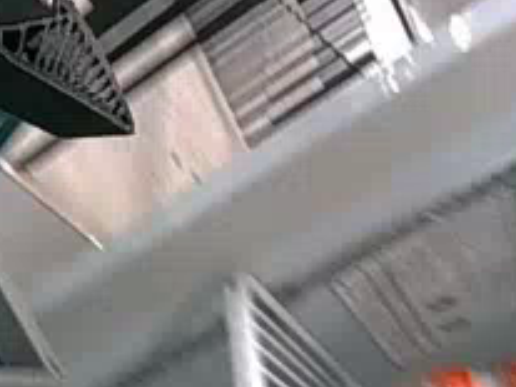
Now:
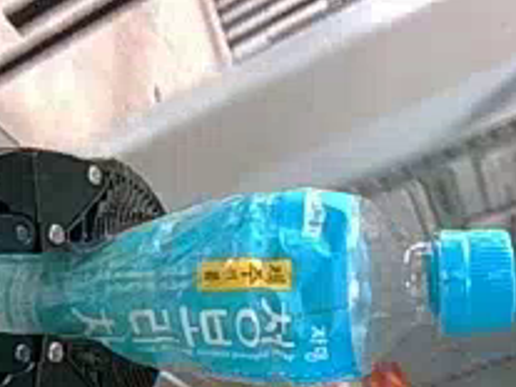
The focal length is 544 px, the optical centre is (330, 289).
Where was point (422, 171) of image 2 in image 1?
[511, 174]
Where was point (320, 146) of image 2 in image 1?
[419, 163]
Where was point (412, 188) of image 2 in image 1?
[502, 194]
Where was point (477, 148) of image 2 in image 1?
out of view
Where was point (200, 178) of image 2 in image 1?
[310, 206]
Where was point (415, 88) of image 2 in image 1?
[505, 99]
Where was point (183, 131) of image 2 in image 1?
[297, 163]
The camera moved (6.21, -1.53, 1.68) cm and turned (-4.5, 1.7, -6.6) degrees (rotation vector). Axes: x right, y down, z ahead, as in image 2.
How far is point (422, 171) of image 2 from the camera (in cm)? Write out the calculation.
In image 1: (511, 174)
Lens distortion: small
Corrected for the turn = (511, 174) rotated by (4.5, -1.7, 6.6) degrees = (511, 151)
Parallax in x = 511 − 422 = 89 px
Pixels from centre = 511 − 330 = 181 px
Depth = (focal length × move right − pixels from centre × move ahead) ÷ parallax = (544 × 6.21 − 181 × 1.68) ÷ 89 = (3378.24 − 304.08) ÷ 89 = 3074.16 ÷ 89 = 34.5 cm
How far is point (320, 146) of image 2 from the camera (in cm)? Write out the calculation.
In image 1: (419, 163)
Lens distortion: small
Corrected for the turn = (419, 163) rotated by (4.5, -1.7, 6.6) degrees = (421, 128)
Parallax in x = 421 − 320 = 101 px
Pixels from centre = 421 − 330 = 91 px
Depth = (focal length × move right − pixels from centre × move ahead) ÷ parallax = (544 × 6.21 − 91 × 1.68) ÷ 101 = (3378.24 − 152.88) ÷ 101 = 3225.36 ÷ 101 = 31.9 cm
